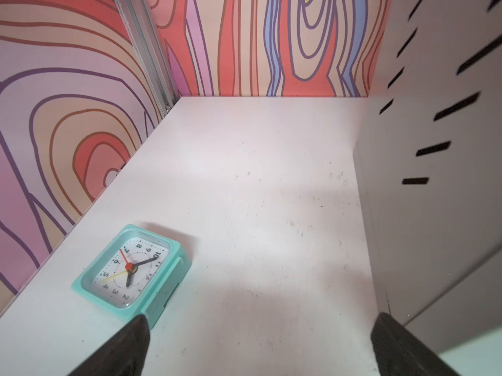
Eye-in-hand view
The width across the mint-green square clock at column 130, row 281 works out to 6.4cm.
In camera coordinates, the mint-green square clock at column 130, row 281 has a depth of 16.6cm.
